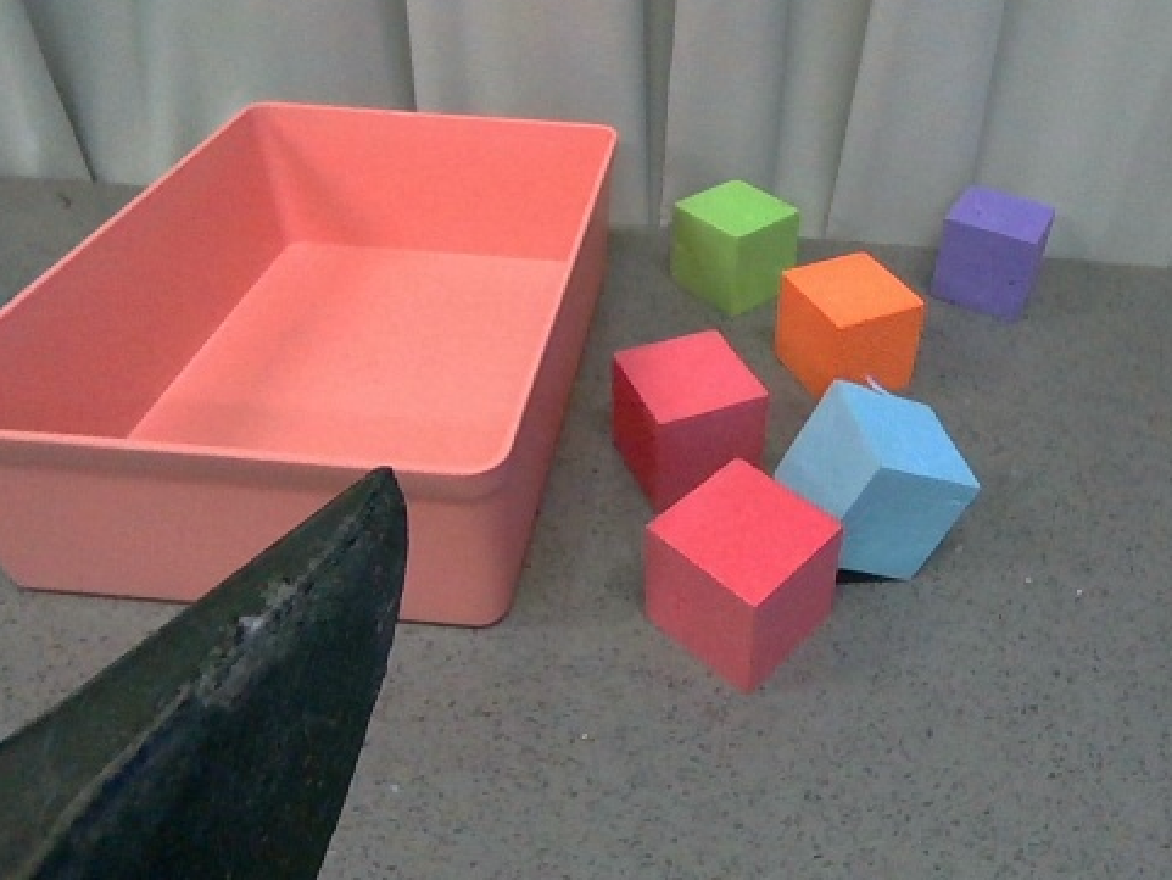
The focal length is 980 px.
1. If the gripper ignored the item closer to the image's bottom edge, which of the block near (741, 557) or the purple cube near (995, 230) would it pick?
The purple cube
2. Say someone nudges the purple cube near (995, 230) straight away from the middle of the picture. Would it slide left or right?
Right
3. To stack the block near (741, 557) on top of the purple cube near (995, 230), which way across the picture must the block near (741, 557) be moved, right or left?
Right
